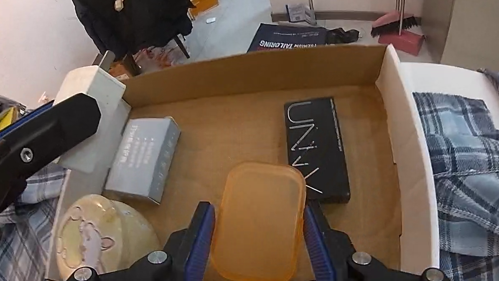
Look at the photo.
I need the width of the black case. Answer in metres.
0.033
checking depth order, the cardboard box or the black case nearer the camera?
black case
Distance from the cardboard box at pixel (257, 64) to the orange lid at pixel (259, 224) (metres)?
0.113
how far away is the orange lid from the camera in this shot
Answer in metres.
0.112
